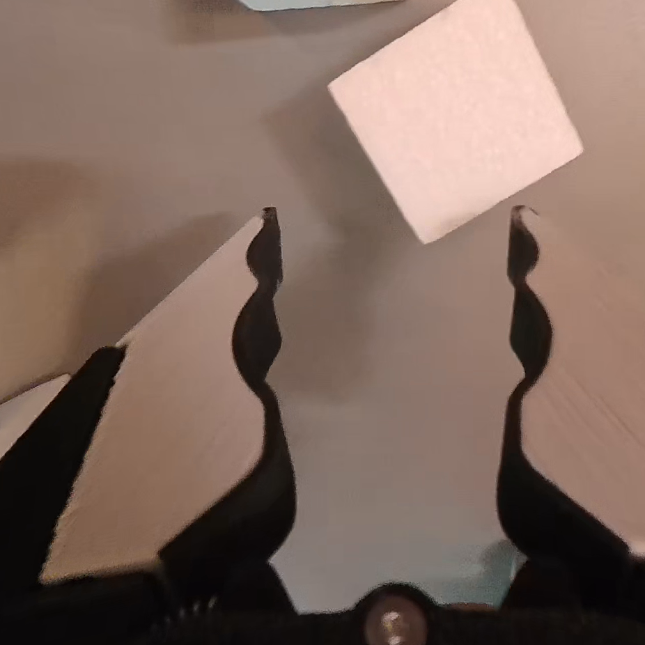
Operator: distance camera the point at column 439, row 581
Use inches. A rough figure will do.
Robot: approximately 10 in
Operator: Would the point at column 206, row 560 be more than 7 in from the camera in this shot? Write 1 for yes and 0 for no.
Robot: 0
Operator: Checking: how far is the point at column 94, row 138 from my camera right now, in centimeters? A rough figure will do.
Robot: approximately 19 cm
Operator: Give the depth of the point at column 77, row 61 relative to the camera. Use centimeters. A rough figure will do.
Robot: approximately 18 cm
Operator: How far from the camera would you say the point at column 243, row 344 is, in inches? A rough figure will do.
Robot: approximately 4 in
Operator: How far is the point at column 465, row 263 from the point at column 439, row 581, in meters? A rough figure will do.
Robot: approximately 0.15 m
